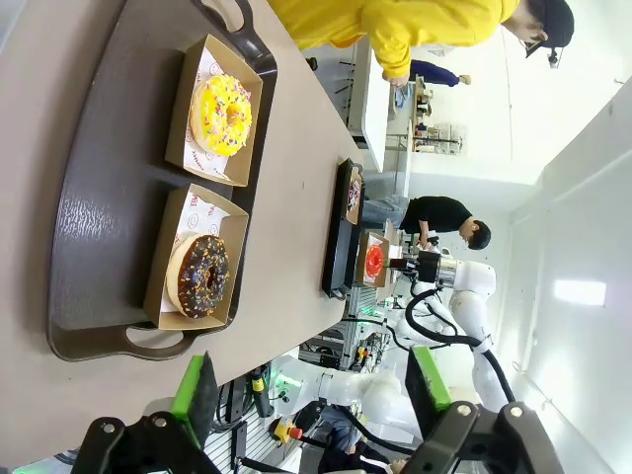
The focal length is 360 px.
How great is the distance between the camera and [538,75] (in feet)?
11.56

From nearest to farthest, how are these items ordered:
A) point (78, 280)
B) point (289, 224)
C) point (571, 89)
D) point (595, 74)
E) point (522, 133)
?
point (78, 280) → point (289, 224) → point (595, 74) → point (571, 89) → point (522, 133)

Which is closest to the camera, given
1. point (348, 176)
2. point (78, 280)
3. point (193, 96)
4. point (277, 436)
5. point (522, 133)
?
point (78, 280)

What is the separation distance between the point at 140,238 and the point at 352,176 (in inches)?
28.69

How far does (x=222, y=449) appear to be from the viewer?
0.80m

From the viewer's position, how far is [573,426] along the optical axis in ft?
6.73

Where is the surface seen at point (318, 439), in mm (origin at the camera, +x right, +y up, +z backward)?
(34, -2119, -3433)

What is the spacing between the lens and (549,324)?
10.020ft

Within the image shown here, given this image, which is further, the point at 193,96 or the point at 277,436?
the point at 277,436

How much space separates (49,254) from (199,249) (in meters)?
0.16

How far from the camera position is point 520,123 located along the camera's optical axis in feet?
12.33

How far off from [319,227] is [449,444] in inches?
30.38

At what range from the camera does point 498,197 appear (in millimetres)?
4294

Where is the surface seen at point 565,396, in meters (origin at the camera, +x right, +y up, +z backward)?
(2.173, -1.342, -2.357)

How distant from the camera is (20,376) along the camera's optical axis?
0.632 feet

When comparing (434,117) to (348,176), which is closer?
(348,176)

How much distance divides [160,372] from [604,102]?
3731 millimetres

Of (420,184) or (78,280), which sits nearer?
(78,280)

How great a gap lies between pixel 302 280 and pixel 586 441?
2.67m

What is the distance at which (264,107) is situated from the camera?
0.47 metres

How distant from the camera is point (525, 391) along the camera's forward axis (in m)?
3.18

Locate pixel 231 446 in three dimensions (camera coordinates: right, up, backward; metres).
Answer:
(-0.229, -0.559, -0.848)

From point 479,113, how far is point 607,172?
207.2cm
